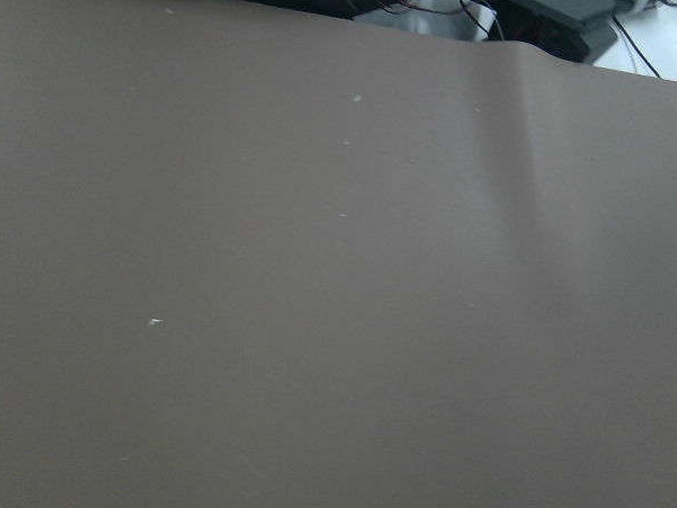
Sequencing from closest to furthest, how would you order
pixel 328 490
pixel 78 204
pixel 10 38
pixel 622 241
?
pixel 328 490
pixel 78 204
pixel 10 38
pixel 622 241

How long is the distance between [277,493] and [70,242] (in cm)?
21.2

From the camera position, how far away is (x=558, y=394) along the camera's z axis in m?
0.389

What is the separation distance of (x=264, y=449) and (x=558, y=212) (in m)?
0.301

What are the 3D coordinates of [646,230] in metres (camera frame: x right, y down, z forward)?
(0.269, -0.021, 0.454)

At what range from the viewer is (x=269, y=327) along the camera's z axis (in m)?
0.360

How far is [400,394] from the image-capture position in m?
0.364

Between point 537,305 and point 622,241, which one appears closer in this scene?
point 537,305

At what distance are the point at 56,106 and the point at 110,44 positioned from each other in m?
0.064

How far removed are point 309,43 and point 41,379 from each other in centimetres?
31.8

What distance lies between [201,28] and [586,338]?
0.391 meters

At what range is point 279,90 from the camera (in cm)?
41.7

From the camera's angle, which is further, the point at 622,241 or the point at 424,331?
the point at 622,241

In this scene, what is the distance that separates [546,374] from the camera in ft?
1.288

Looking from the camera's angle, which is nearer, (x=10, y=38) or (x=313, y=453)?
(x=313, y=453)

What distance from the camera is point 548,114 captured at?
0.468 m

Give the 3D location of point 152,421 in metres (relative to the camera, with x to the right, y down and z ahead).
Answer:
(-0.116, 0.105, 0.327)

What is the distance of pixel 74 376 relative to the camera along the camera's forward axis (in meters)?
0.326

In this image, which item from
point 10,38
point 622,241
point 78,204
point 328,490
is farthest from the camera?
point 622,241

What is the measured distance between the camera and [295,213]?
1.275 ft

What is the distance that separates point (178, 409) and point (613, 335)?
333 mm

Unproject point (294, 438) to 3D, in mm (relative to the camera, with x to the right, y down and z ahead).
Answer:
(-29, 121, 341)

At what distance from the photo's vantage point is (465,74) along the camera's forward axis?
1.515 ft
